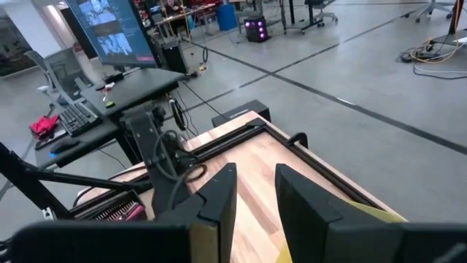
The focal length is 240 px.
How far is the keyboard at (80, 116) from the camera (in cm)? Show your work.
True span ≈ 15.1 cm
Endpoints: (65, 127), (90, 110)
Span in the image = √((90 - 65)² + (127 - 110)²) = 30 px
Depth = focal length · true span / span in the image = 240 · 15.1 / 30 = 120.8 cm
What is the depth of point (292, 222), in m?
0.081
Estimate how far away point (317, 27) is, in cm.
487.5
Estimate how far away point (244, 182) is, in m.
0.730
